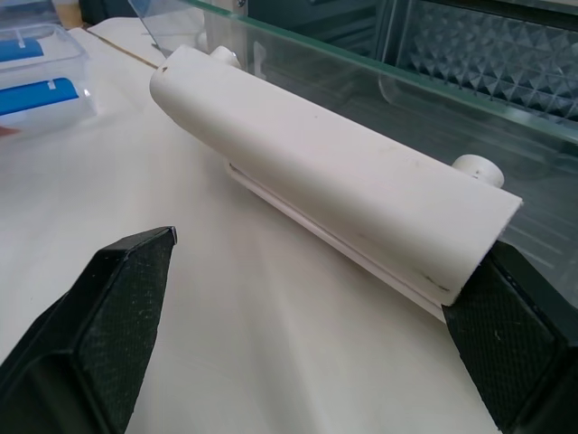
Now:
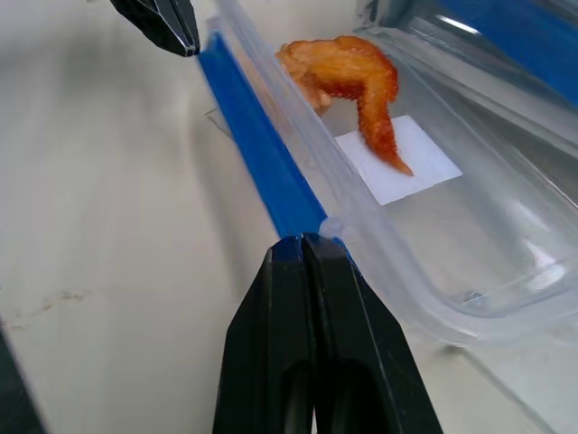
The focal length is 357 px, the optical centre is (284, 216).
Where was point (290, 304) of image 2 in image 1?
on the gripper
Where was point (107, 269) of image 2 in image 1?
out of view
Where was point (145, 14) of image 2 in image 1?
out of view
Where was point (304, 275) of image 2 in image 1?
on the gripper
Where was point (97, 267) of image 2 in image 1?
out of view
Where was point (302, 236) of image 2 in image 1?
on the gripper
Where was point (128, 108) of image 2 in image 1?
out of view
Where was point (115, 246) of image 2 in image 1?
out of view
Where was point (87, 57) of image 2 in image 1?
out of view
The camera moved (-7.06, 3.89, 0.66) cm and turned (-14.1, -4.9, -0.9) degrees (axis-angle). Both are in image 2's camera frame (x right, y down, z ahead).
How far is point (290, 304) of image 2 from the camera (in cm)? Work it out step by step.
Same point in image 1: it moves with the camera, so can't triangulate
Depth by eye ~ 6.4 cm
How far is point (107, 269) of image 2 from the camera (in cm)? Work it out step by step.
Same point in image 1: out of view, so can't triangulate
Depth by eye ~ 17.1 cm
